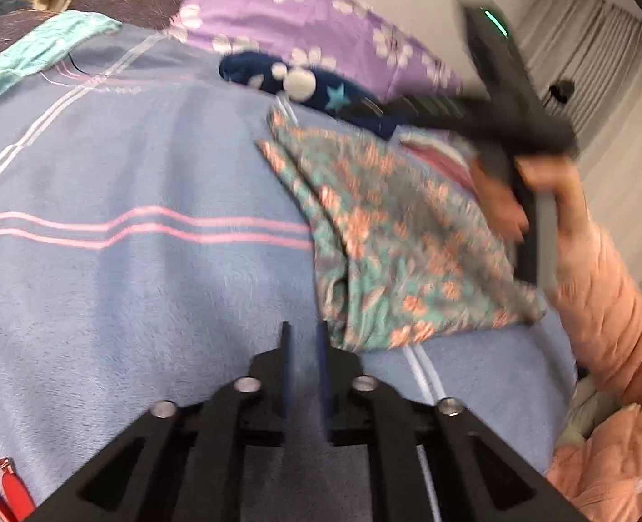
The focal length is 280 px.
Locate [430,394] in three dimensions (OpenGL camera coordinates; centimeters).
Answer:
(6.3, -7.6, -14.0)

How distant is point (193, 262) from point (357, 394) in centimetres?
10.1

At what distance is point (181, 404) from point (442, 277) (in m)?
0.211

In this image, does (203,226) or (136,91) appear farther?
(136,91)

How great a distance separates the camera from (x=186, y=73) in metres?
0.342

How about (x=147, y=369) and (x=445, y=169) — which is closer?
(x=147, y=369)

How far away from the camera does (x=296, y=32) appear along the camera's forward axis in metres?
0.819

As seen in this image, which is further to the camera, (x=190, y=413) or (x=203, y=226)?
(x=203, y=226)

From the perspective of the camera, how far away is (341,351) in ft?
0.322

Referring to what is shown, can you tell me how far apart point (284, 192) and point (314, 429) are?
0.159 metres

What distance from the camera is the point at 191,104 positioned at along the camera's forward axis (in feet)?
0.825

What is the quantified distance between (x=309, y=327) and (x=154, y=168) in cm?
15.2

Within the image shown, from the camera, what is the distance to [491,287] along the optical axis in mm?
265

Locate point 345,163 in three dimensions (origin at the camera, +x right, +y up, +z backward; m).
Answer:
(0.025, 0.099, -0.270)

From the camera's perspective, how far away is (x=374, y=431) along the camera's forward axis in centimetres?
6.1

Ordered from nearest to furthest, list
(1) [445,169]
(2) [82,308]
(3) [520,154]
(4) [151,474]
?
(4) [151,474]
(2) [82,308]
(3) [520,154]
(1) [445,169]

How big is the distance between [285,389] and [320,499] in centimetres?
5.6

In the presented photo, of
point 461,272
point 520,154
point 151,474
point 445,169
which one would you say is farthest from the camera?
point 445,169

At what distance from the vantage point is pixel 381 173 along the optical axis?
12.26 inches

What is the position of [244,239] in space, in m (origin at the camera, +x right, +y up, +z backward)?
(-0.044, 0.012, -0.156)

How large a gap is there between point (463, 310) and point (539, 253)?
78 mm

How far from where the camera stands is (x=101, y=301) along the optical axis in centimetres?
9.4

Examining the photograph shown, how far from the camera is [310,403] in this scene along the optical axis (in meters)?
0.110
